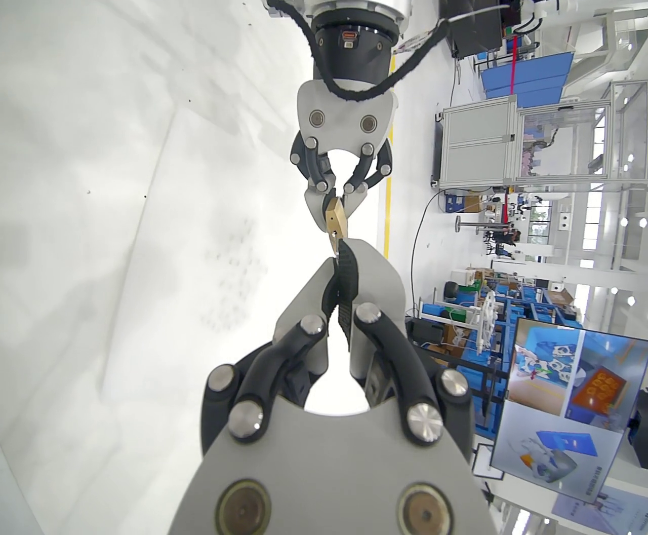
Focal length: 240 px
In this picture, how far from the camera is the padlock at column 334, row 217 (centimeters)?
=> about 19.6 cm
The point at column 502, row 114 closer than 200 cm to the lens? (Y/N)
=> N
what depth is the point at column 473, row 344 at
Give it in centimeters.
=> about 273.2 cm
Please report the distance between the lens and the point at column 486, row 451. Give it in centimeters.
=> about 212.9 cm
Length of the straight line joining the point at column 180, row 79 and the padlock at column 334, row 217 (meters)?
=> about 0.226 m
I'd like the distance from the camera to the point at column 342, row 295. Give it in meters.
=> about 0.115 m
